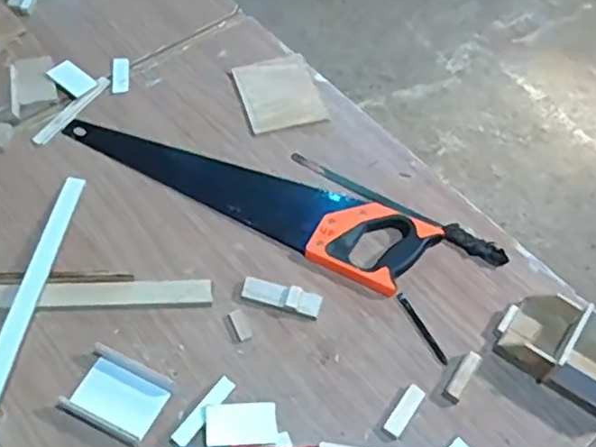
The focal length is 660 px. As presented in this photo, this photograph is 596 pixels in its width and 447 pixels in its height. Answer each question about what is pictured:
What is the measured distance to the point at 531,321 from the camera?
80.5 centimetres

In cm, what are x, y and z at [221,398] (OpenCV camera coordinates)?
(-8.4, 19.1, 71.1)

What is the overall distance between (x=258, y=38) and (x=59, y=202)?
0.42 meters

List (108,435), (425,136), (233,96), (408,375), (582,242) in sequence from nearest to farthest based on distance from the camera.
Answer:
(108,435) < (408,375) < (233,96) < (582,242) < (425,136)

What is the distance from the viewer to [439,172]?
1.97 metres

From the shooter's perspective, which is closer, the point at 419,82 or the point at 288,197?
the point at 288,197

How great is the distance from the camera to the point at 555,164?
6.523ft

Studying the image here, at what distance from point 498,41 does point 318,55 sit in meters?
0.64

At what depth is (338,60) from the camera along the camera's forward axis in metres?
2.21

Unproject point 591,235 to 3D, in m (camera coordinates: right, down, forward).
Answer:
(0.790, 0.034, 1.846)

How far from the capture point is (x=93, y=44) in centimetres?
103.9

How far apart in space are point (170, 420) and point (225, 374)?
81 mm

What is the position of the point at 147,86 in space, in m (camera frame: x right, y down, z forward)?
(-0.230, -0.209, 1.000)

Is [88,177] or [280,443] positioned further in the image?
[88,177]

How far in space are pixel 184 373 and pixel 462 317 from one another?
34.0cm

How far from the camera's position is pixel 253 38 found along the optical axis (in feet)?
3.49

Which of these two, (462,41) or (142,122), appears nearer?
(142,122)

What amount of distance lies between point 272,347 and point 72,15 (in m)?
0.66

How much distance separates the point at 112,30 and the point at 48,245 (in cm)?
43.8

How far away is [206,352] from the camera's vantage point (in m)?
0.76

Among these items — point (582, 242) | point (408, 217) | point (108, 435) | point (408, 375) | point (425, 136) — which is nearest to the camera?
point (108, 435)

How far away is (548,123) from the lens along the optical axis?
2092mm

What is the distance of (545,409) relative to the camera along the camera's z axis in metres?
0.76
